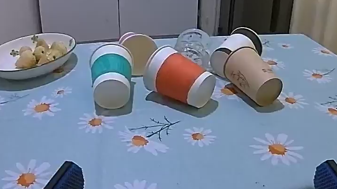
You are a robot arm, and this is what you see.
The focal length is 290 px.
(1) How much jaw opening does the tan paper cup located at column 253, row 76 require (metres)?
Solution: 0.058 meters
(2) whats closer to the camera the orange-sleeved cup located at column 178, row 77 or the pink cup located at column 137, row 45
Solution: The orange-sleeved cup
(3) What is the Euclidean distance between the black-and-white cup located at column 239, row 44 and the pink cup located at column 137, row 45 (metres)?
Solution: 0.184 meters
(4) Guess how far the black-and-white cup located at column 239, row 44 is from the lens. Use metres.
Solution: 0.522 meters
